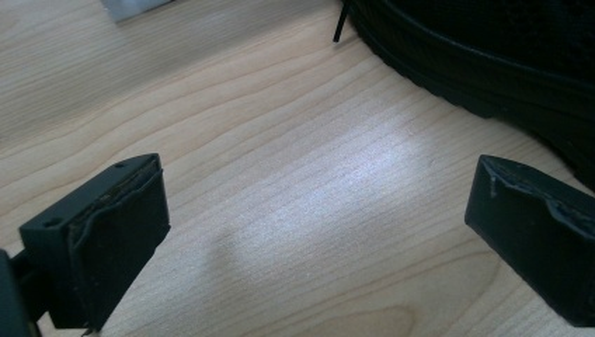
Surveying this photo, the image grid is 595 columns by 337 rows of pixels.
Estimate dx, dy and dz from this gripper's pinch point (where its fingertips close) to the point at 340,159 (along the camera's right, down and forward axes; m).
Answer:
(0.009, -0.006, 0.023)

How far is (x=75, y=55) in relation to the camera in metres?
0.17

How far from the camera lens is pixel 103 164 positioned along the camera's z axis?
0.14 meters

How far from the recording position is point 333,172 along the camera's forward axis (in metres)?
0.13

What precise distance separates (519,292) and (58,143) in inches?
8.12

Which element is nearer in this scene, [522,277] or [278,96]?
[522,277]

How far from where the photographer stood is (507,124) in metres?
0.14

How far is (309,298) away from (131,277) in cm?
6.3

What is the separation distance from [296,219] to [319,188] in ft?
0.05

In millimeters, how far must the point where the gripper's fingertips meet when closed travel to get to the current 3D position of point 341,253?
32

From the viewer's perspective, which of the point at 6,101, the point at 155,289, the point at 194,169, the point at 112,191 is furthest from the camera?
the point at 6,101

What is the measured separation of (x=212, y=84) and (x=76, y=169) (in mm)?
74

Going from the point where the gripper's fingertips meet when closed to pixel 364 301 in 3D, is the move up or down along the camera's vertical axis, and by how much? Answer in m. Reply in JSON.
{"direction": "down", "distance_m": 0.046}

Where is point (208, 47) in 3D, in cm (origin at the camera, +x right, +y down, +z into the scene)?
(-4.9, -6.7, 16.6)

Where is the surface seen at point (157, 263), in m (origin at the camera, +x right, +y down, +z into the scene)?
(-0.055, 0.037, 0.119)

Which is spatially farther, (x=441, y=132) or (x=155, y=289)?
(x=441, y=132)

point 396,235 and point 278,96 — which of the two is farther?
point 278,96

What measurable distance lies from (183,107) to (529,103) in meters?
0.15

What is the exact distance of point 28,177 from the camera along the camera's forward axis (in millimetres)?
138

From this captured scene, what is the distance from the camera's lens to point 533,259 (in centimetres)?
6.8

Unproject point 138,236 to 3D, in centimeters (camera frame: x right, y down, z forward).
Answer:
(-4.0, 1.7, 7.5)

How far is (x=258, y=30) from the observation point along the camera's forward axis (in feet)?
0.56

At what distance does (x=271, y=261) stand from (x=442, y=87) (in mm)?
109

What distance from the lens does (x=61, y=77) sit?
16.3 cm

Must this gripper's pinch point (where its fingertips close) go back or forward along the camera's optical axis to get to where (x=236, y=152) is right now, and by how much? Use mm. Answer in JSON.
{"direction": "forward", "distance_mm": 27}

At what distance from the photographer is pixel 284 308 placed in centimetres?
11.1

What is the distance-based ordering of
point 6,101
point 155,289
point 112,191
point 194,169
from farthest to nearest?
point 6,101
point 194,169
point 155,289
point 112,191
